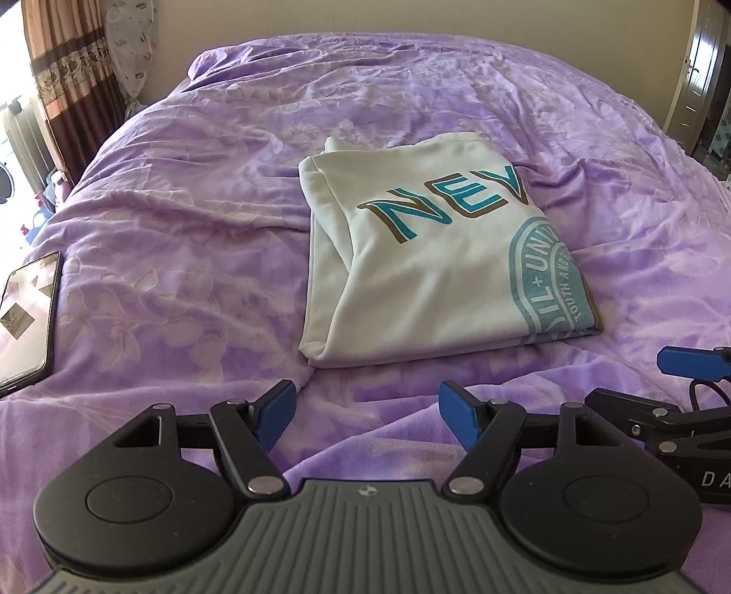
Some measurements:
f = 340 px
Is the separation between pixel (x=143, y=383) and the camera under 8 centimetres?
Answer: No
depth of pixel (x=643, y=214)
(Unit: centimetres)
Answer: Pixel (x=643, y=214) sits about 31.3 centimetres away.
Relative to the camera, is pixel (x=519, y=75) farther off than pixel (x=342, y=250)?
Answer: Yes
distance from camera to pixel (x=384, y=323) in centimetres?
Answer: I'd estimate 23.3 centimetres.
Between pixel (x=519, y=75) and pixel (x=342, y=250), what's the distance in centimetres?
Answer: About 88.8 centimetres.
